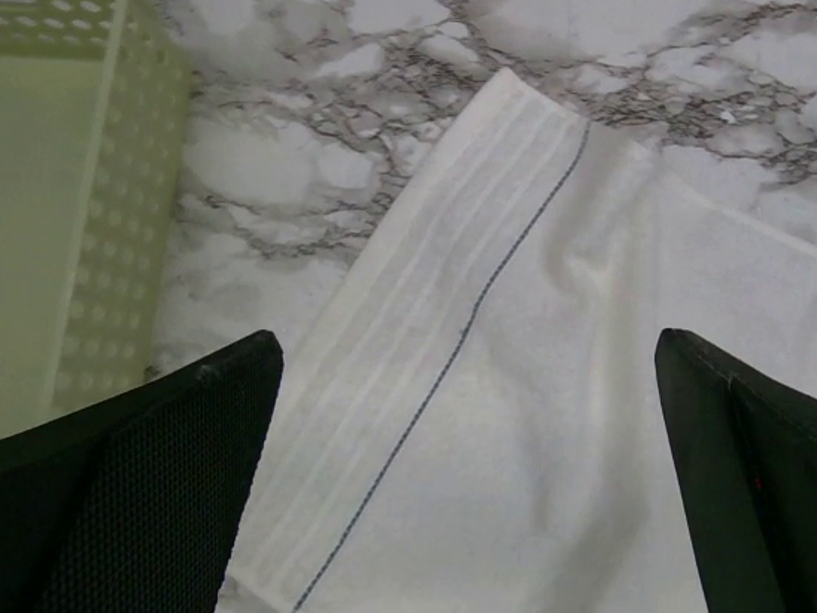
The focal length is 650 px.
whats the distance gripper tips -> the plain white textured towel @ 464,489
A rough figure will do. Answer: 20 centimetres
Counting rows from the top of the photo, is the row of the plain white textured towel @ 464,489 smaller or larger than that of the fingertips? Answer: larger
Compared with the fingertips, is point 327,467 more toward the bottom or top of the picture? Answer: bottom
